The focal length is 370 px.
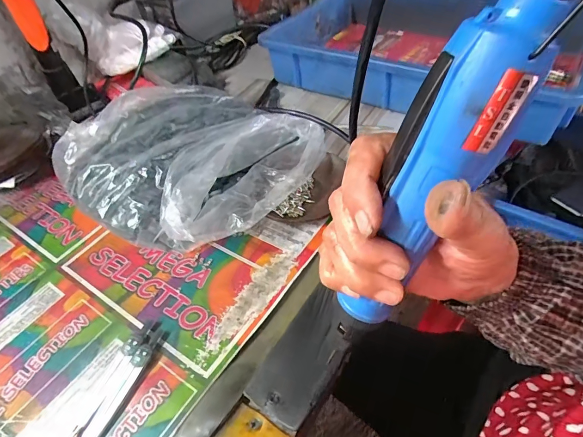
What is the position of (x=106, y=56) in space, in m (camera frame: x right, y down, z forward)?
(-0.317, -0.277, 0.627)

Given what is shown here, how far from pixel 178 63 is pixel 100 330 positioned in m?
0.549

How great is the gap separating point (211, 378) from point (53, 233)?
27.7cm

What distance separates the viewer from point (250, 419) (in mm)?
267

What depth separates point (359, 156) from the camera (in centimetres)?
16.6

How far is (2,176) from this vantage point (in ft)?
1.544

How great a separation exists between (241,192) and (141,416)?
0.223 meters

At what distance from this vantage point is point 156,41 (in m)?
0.670

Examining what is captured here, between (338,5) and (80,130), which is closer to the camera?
(80,130)

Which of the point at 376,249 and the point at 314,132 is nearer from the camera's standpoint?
the point at 376,249

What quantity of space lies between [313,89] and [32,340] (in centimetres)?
49.6

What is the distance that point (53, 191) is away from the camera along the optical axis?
483 mm

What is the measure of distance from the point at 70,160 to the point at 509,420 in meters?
0.525

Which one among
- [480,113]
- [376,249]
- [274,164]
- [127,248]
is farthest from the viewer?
[274,164]

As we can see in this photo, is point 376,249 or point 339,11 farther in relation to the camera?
point 339,11

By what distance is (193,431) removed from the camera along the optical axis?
264mm

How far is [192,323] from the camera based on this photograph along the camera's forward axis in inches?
12.84

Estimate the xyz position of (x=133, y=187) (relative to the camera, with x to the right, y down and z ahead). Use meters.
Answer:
(-0.172, -0.034, 0.400)

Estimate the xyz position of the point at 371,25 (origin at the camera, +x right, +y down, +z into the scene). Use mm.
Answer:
(44, -107, 202)

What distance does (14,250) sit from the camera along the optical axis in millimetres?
412

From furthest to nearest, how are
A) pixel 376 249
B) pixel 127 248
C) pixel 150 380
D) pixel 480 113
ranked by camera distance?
pixel 127 248 → pixel 150 380 → pixel 376 249 → pixel 480 113

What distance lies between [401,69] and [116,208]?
381mm

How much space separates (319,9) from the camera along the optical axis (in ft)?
2.242
